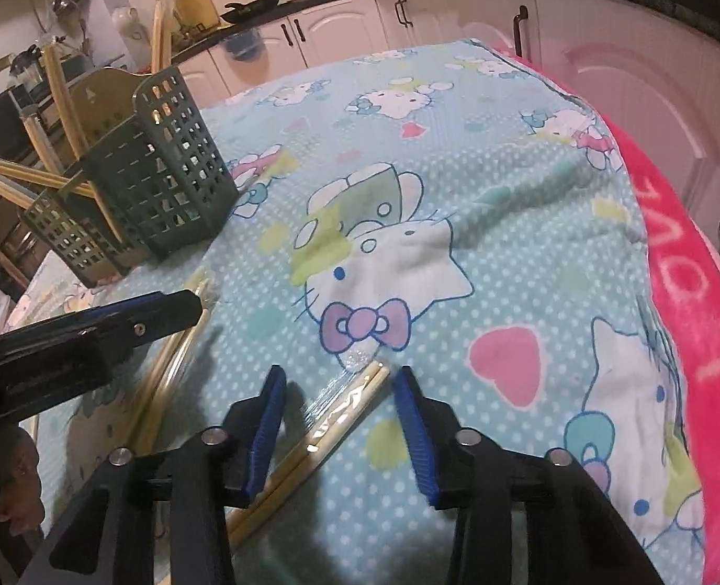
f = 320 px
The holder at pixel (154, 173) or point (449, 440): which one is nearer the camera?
Point (449, 440)
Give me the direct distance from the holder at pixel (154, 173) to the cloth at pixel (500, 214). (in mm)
202 mm
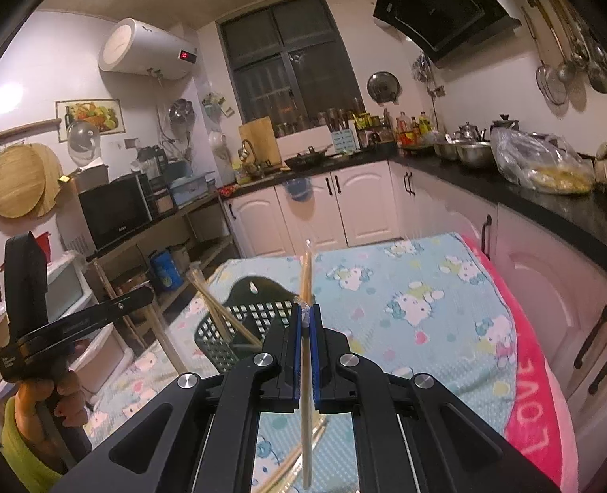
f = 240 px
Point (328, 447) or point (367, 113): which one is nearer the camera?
Point (328, 447)
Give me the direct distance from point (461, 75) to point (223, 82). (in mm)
2050 mm
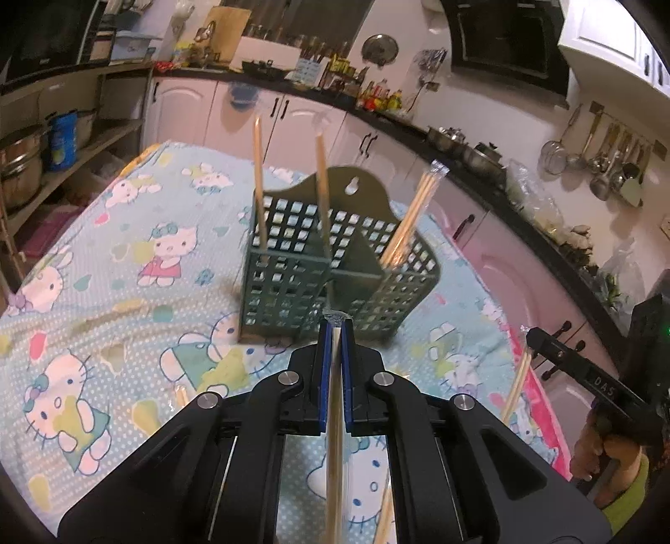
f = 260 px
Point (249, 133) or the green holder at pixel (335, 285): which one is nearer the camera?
The green holder at pixel (335, 285)
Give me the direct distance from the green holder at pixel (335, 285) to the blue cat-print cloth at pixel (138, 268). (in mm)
224 mm
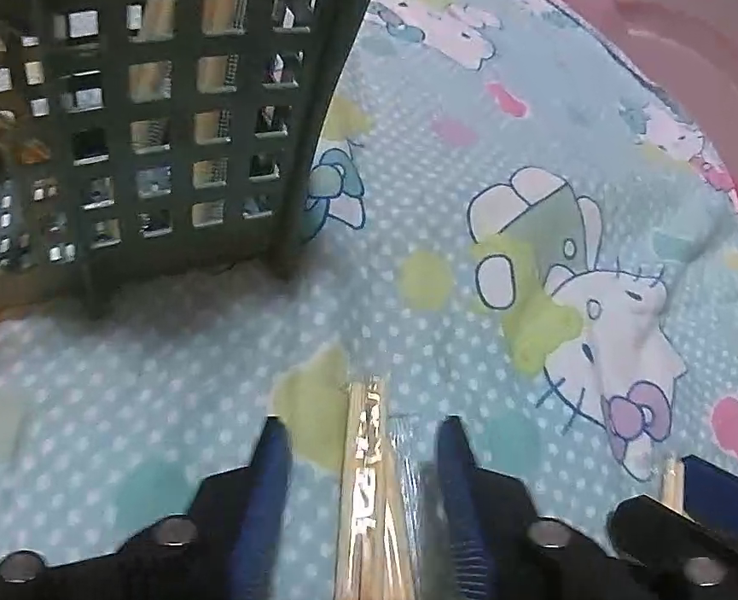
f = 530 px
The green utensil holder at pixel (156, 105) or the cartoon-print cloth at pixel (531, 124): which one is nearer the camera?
The green utensil holder
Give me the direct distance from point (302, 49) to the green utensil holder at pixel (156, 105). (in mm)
33 mm
